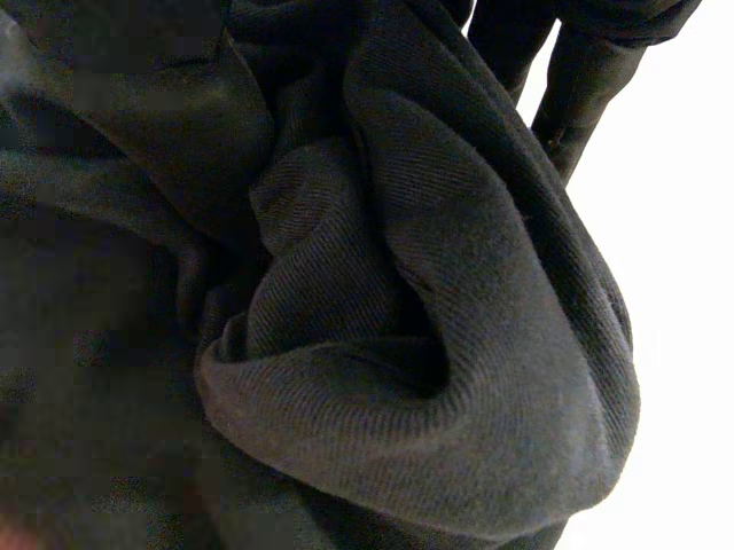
is the camera less than 8.5 inches away from the surface at (647, 485)
Answer:
nope
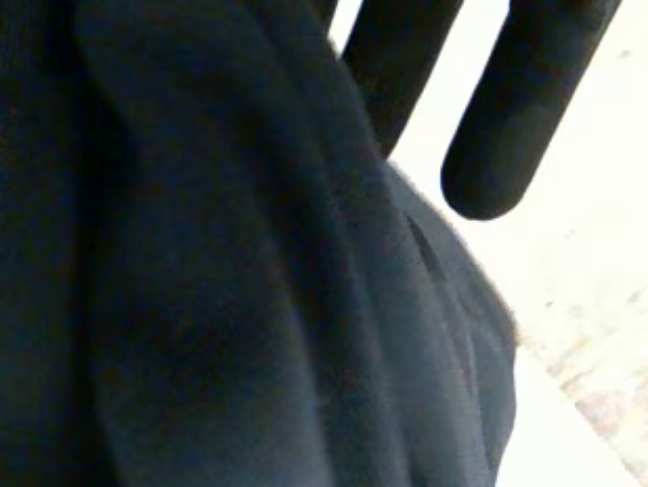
is the camera less than 60 inches away from the surface at (563, 385)
Answer:
yep
